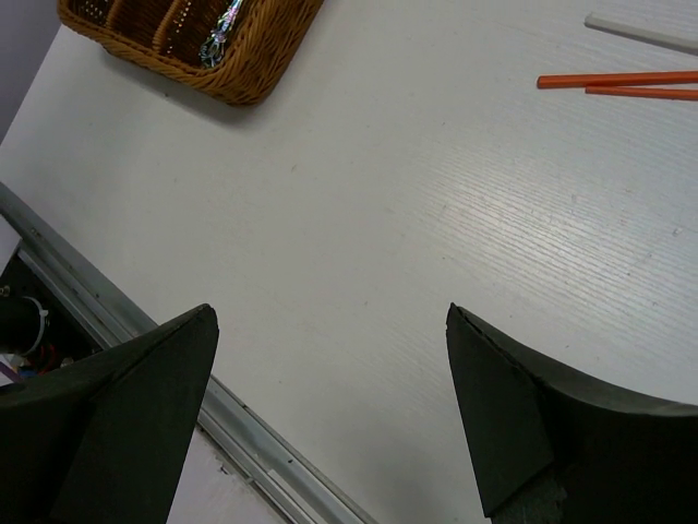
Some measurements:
The range from the camera to point (349, 431) is 0.336 m.
Point (349, 431) and point (598, 360) sit about 0.186 m from each other.
The scene depth at point (247, 501) is 0.356 m.
From the viewpoint of this photo, point (315, 359) is 0.356 m away.
Point (652, 96) has a depth from the camera of 0.290 m.
In this photo, of point (14, 163) and point (598, 360), the one closer to the camera is point (598, 360).
In this image, the depth of point (123, 194) is roughly 0.476 m.
The direct distance between point (315, 359) and point (247, 501) works out to 0.133 m.
